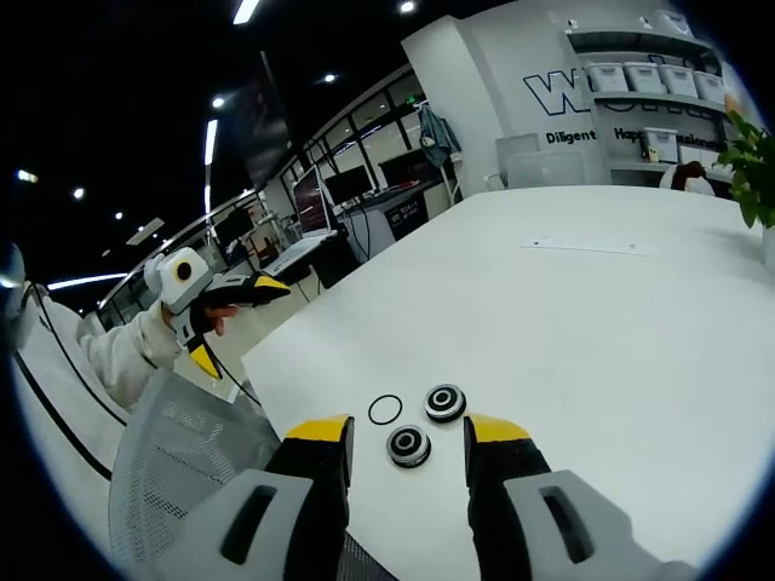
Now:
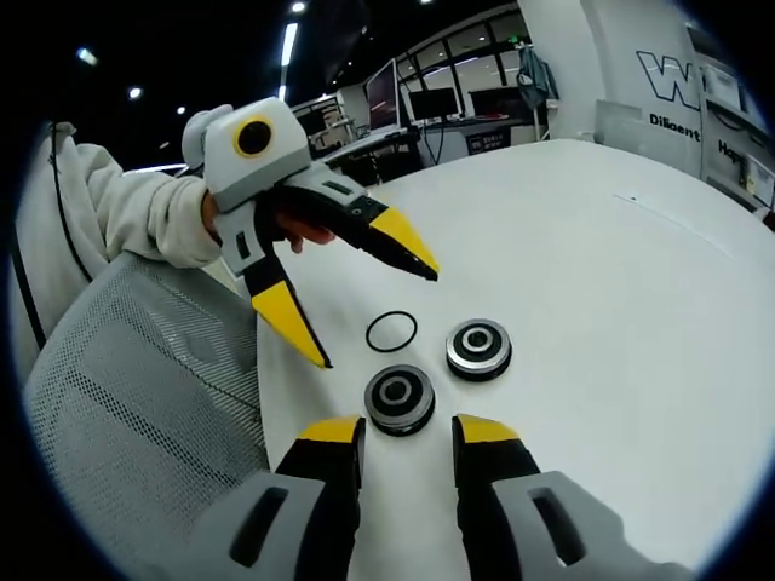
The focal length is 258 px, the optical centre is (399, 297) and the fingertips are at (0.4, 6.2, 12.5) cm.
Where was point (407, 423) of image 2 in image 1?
[417, 457]
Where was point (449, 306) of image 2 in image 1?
[414, 377]
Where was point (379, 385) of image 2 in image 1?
[394, 440]
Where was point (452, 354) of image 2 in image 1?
[429, 410]
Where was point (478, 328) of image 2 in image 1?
[440, 391]
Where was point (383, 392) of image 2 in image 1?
[397, 443]
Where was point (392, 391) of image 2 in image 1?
[403, 441]
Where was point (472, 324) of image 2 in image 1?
[436, 390]
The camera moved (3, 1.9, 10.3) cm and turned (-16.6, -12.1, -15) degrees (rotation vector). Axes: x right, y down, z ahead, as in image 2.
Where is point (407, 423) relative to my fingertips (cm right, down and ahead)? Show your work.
Same point in image 1: (417, 457)
Lens distortion: too large to triangulate
Depth by eye ≈ 12.9 cm
Right of the camera ≈ 0.5 cm
Down from the camera ≈ 6.9 cm
From the fingertips = (right, down, depth) − fingertips = (0.5, 6.9, 12.9) − (0.4, 6.2, 12.5) = (0.1, 0.7, 0.4) cm
If I closed now, would that point be between the fingertips? yes
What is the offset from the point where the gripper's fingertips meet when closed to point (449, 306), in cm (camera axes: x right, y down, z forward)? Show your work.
Same point in image 1: (414, 377)
Lens distortion: small
Without the rotation = (414, 377) rotated by (16.6, 12.1, 15) degrees = (456, 310)
Disparity in x = 456 − 449 = 7 px, too small to triangulate
Depth by eye ≈ 21.4 cm
Right of the camera ≈ 4.3 cm
Down from the camera ≈ 0.8 cm
From the fingertips = (right, down, depth) − fingertips = (4.3, 0.8, 21.4) − (0.4, 6.2, 12.5) = (3.9, -5.4, 8.9) cm
If I closed now, would that point be between the fingertips? no
